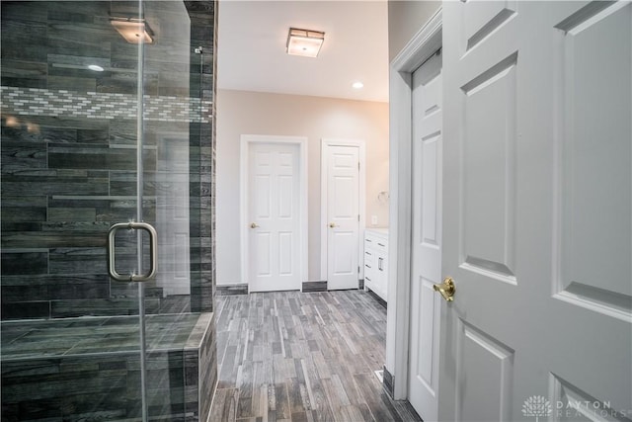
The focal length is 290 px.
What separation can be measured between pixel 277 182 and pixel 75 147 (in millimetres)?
2491

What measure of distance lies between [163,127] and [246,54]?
5.60 feet

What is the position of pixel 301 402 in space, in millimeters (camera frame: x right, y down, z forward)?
(-88, 1180, 1758)

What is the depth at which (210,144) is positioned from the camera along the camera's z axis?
5.94 ft

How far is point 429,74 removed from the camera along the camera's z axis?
1550mm

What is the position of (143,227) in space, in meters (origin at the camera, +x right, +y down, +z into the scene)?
(-0.72, 0.07, 1.20)

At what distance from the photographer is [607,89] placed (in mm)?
528

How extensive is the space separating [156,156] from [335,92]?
2.84m

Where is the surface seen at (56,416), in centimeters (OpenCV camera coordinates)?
(-125, 99, 138)

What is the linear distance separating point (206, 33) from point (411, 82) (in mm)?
1310

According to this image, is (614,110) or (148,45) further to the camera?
(148,45)

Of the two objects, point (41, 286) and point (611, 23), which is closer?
point (611, 23)

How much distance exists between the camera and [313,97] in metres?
3.94

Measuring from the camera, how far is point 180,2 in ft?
5.62

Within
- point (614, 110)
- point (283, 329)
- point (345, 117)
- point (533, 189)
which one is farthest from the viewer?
point (345, 117)

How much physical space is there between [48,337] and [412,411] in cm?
205

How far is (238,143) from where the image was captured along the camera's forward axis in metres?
3.78

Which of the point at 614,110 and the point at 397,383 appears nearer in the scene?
the point at 614,110

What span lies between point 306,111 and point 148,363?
3.36 meters

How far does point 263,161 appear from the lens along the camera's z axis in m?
3.90

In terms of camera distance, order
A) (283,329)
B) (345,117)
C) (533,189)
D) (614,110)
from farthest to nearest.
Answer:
1. (345,117)
2. (283,329)
3. (533,189)
4. (614,110)

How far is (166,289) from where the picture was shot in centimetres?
158

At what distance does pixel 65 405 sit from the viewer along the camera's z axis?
139cm
